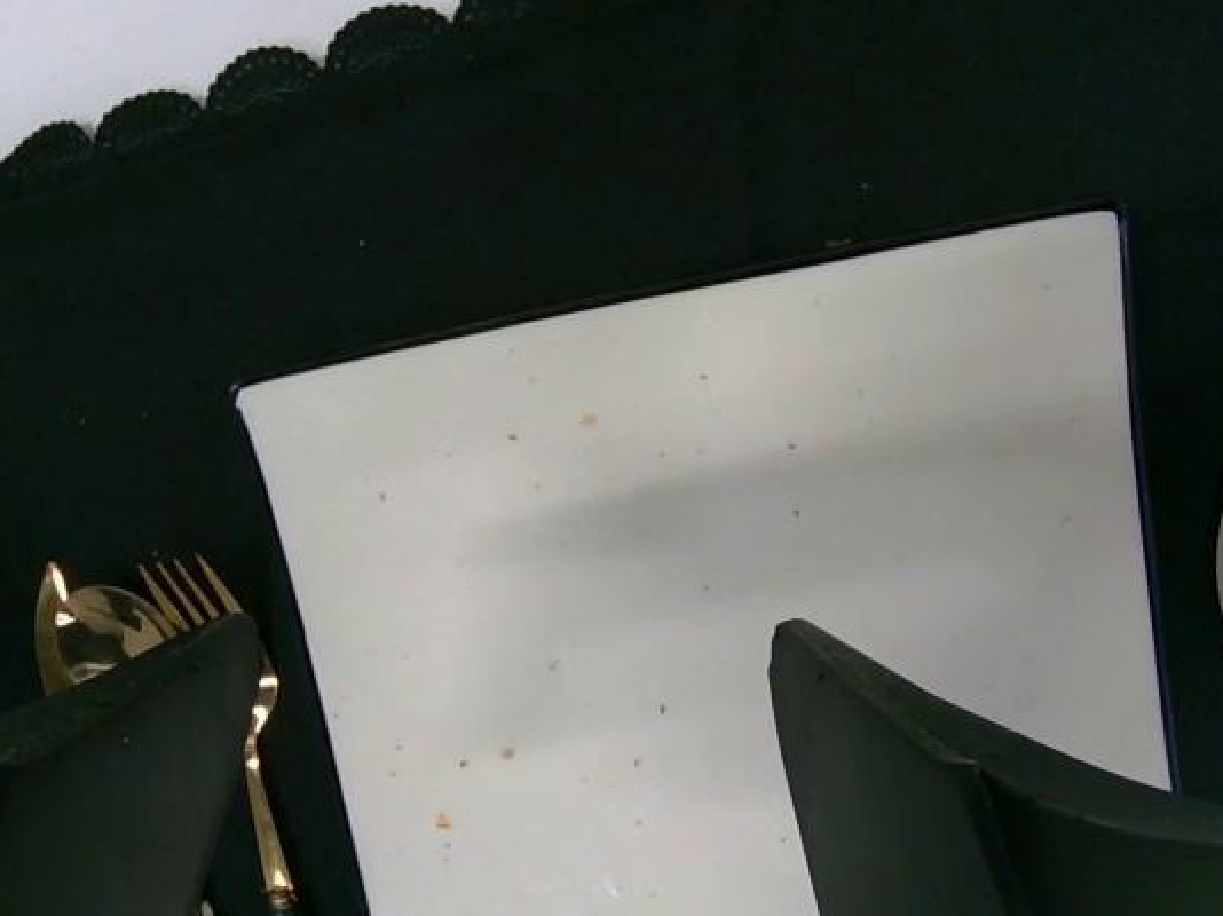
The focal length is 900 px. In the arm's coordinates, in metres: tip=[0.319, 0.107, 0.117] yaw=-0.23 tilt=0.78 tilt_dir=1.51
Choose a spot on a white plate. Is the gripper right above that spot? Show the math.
White plate: pixel (557, 525)
Where the gripper would land: (581, 563)
Error right in the picture ≈ -0.006 m
Error up in the picture ≈ 0.010 m
Picture right, in the arm's axes = (cos(yaw), sin(yaw)) = (cos(-0.23), sin(-0.23)) = (0.974, -0.228)
Picture up, in the arm's axes = (-sin(yaw), cos(yaw)) = (0.228, 0.974)
Move = error right · picture right + error up · picture up = -0.006 · (0.974, -0.228) + 0.010 · (0.228, 0.974) = (-0.004, 0.011) m
New position = tip + move = (0.319, 0.107) + (-0.004, 0.011) = (0.315, 0.118) m
Length of the move = √((-0.004)² + 0.011²) = 0.012 m
Lined up (within 0.02 m)? 0.012 < 0.02, so yes
